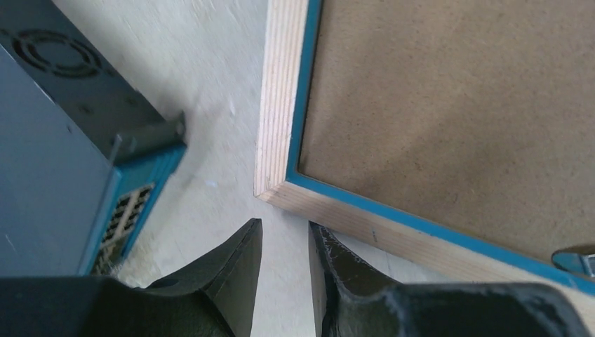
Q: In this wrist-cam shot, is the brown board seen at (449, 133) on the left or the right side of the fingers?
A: Right
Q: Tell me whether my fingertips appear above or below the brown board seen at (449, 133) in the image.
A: Below
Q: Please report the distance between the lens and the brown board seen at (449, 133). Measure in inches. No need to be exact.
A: 4 inches
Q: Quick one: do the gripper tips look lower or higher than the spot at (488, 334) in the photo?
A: Higher
